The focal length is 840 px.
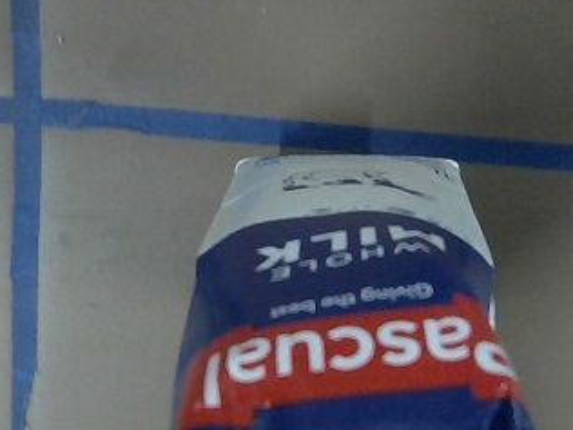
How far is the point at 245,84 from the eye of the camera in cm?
30.8

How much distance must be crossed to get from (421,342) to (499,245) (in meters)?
0.200

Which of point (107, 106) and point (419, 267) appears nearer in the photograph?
point (419, 267)

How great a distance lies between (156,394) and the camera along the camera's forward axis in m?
0.336

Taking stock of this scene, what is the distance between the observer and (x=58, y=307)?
1.071 feet

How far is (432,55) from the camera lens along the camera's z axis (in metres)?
0.307

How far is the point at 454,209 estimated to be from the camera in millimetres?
195

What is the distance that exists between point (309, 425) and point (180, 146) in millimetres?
201

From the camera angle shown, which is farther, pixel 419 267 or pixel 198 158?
pixel 198 158

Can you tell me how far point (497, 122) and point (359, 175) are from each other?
0.388 feet

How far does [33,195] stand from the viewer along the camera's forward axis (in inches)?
12.43

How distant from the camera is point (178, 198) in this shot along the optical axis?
317mm

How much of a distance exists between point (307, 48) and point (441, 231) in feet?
0.487

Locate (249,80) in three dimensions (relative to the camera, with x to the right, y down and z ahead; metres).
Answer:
(-0.013, -0.048, 0.308)

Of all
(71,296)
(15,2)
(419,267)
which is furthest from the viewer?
(71,296)

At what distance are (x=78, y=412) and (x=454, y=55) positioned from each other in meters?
0.201

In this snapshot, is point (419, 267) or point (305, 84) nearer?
point (419, 267)

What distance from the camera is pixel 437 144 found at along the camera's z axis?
1.031ft

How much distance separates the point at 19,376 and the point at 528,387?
204mm

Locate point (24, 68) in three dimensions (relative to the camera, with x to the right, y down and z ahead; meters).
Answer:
(-0.094, -0.052, 0.305)

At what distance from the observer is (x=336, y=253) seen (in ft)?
0.526

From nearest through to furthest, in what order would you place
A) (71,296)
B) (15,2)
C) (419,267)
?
(419,267)
(15,2)
(71,296)

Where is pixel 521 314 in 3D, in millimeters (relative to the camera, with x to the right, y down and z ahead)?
(93, 39, 331)
